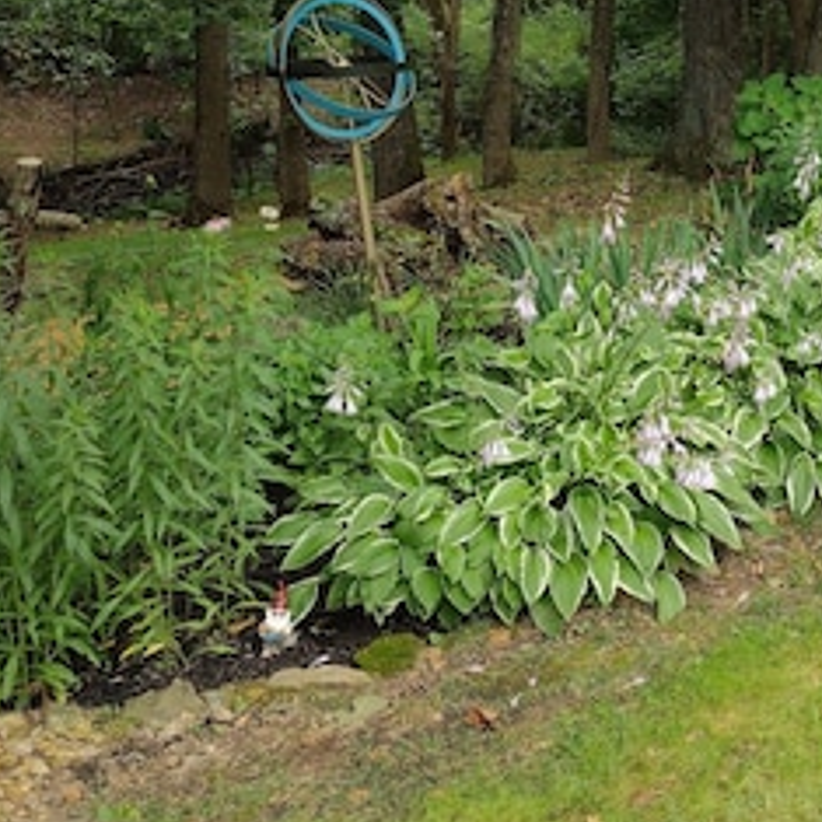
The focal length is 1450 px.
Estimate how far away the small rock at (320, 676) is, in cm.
363.5
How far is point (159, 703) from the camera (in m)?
3.510
